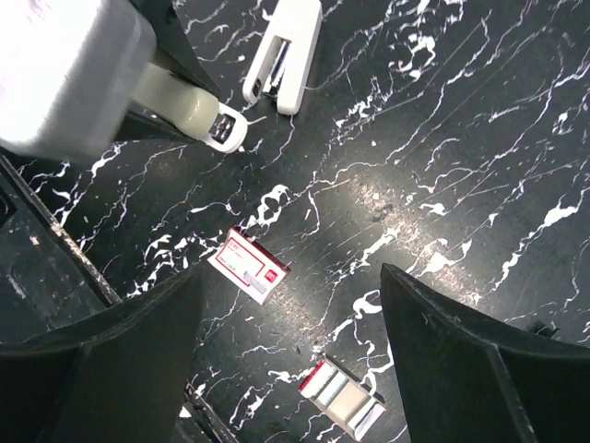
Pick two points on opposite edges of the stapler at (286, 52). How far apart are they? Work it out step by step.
True size: about 4.8 cm
Edges: (259, 46), (310, 59)
Apparent size = sqrt((310 - 259)^2 + (59 - 46)^2) = 53 px
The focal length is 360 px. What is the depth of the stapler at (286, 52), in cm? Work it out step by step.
Distance from the camera = focal length * true size / apparent size = 360 * 4.8 / 53 = 32.6 cm
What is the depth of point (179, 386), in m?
0.118
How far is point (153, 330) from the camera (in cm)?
9.6
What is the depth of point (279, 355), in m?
0.342
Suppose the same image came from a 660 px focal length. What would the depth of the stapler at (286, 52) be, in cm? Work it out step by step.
Distance from the camera = focal length * true size / apparent size = 660 * 4.8 / 53 = 59.8 cm
